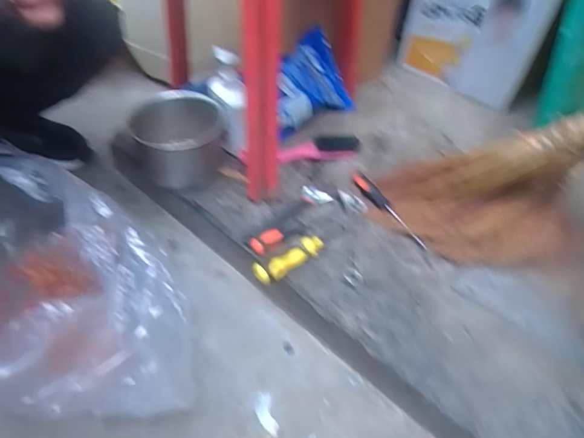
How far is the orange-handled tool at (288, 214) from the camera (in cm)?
68.8
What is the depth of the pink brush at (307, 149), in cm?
80.0
